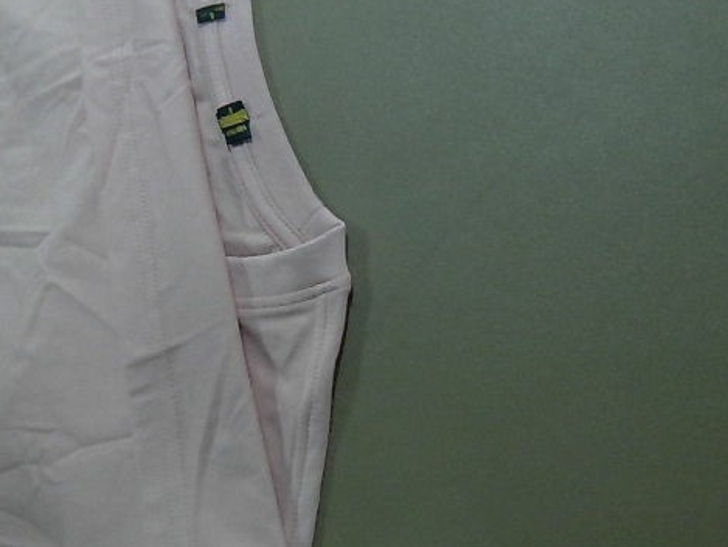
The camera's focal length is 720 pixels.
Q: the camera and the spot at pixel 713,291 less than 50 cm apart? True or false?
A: true
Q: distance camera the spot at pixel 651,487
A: 23.3 cm
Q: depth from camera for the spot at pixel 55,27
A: 32.0 cm
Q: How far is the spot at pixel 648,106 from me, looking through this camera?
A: 25.0 cm
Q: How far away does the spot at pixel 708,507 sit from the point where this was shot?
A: 22.8 cm
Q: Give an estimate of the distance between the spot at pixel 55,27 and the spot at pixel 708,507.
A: 32.1 cm
